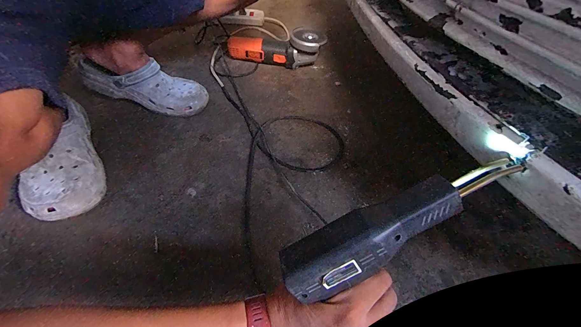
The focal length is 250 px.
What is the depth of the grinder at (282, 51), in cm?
75.2
